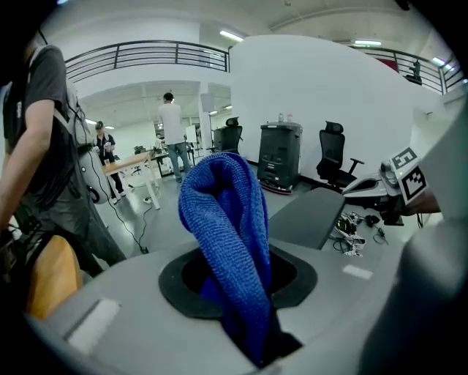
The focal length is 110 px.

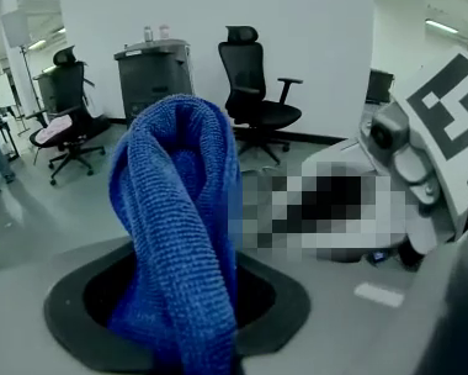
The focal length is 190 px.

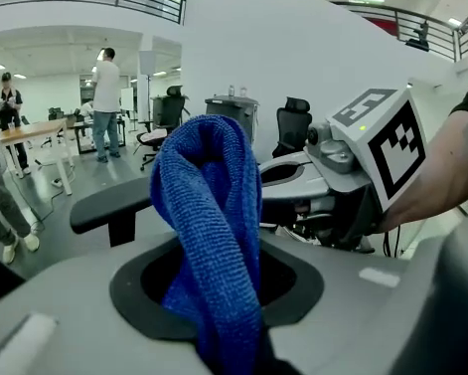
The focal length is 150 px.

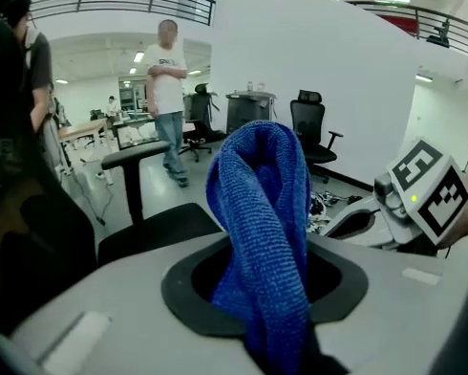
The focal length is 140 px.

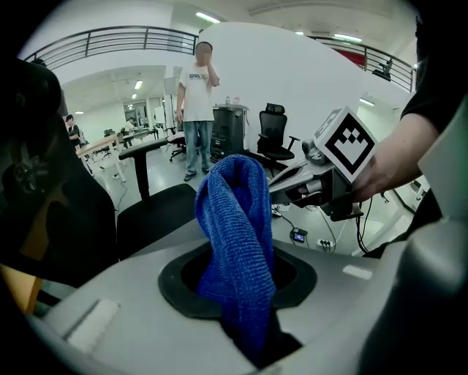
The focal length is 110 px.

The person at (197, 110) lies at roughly 120 cm from the camera.
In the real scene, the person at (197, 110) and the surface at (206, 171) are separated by 92 cm, point to point.
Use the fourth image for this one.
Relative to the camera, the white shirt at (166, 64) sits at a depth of 111 cm.
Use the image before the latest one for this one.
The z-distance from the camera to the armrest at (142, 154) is 46 cm.
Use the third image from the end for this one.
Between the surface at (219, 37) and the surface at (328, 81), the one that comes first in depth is the surface at (328, 81).
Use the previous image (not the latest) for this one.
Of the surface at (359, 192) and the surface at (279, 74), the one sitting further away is the surface at (279, 74).
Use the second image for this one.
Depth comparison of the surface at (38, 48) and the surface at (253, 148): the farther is the surface at (38, 48).
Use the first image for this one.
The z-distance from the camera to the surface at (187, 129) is 536 cm.
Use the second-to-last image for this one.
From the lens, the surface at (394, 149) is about 102 cm away.
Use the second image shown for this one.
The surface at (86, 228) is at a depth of 98 cm.
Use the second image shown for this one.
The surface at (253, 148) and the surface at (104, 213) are 143 cm apart.
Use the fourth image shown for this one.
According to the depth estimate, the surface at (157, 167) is 210 cm from the camera.
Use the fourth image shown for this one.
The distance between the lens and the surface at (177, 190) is 166 cm.
